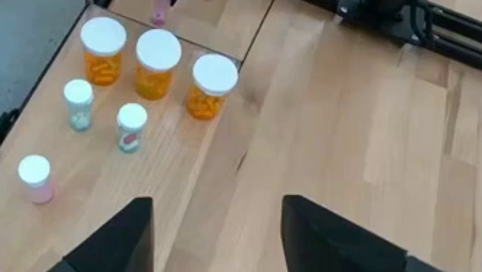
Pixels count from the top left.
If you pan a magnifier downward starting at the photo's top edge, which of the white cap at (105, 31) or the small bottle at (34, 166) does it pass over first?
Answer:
the white cap
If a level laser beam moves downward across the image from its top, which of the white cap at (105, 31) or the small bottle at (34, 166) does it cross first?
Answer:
the white cap
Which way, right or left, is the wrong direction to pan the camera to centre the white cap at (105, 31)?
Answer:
right
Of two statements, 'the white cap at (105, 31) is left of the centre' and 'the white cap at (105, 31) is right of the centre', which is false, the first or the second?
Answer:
the second
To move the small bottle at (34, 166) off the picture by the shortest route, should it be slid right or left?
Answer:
left
